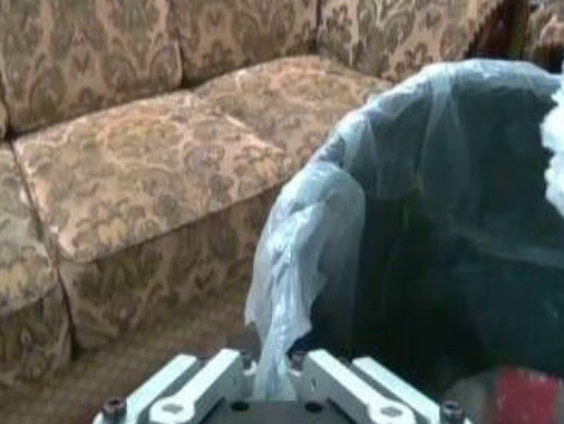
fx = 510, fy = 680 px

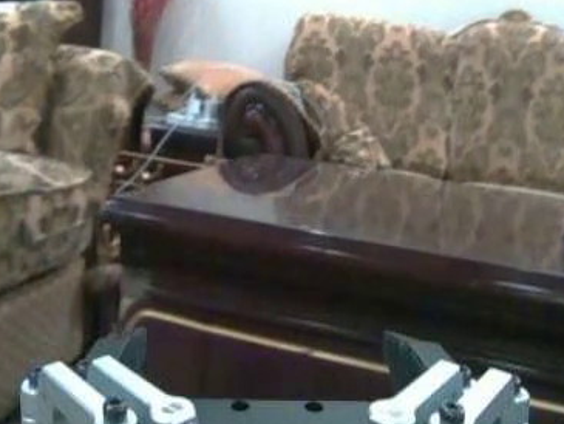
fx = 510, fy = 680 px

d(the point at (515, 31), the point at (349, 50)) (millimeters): 715
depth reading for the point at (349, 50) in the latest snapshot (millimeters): 2333
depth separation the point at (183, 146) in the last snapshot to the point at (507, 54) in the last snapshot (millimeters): 295
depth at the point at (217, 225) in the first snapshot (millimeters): 1079
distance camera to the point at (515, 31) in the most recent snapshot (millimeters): 2273
